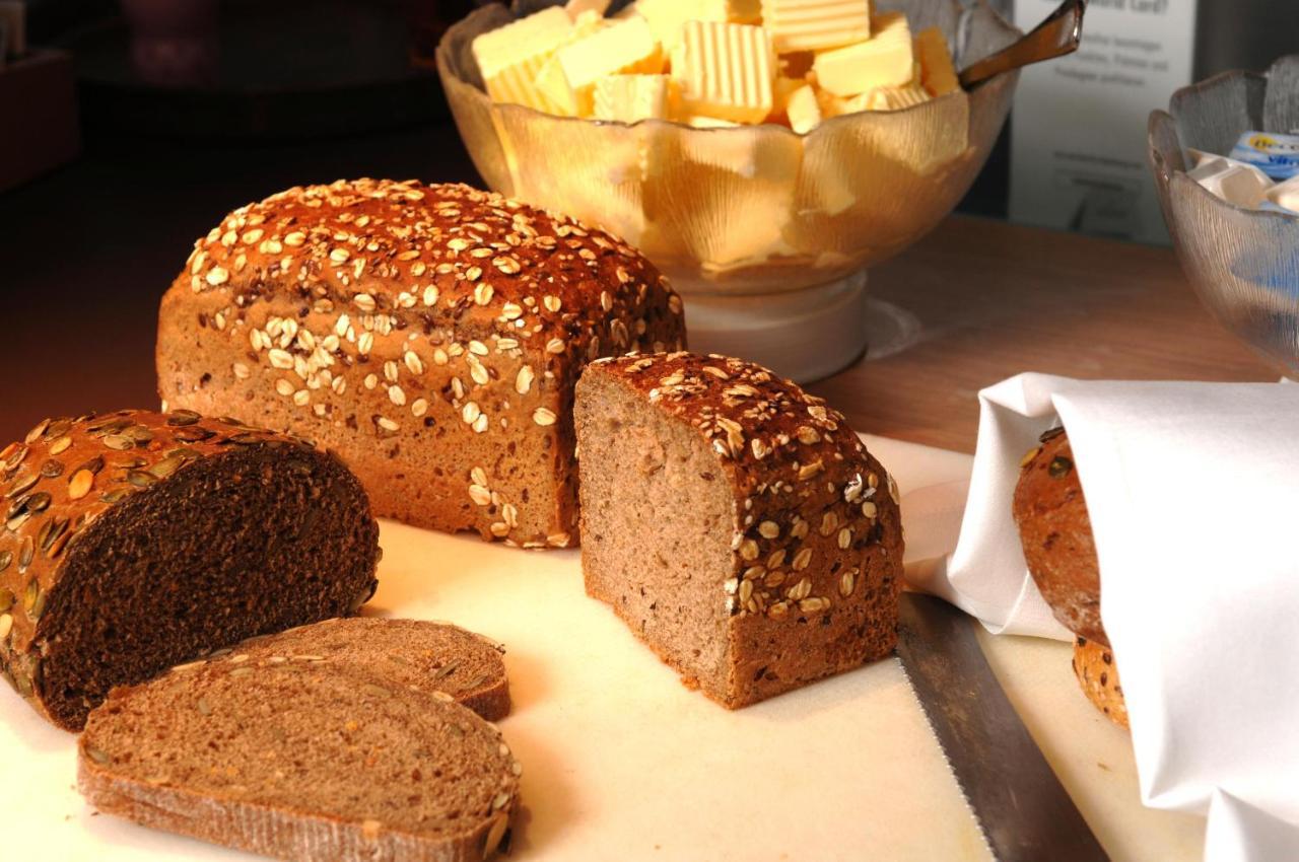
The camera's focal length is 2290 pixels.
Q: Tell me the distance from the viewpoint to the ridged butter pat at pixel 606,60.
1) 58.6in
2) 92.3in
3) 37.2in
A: 3)
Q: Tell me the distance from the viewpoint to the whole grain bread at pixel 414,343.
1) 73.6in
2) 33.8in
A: 2)
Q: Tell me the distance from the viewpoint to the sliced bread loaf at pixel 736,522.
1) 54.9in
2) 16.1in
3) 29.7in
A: 3)
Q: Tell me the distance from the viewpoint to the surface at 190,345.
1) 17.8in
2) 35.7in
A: 2)
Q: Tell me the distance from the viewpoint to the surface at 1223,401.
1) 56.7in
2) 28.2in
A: 2)
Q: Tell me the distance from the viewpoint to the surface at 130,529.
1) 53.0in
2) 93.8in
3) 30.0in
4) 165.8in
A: 3)
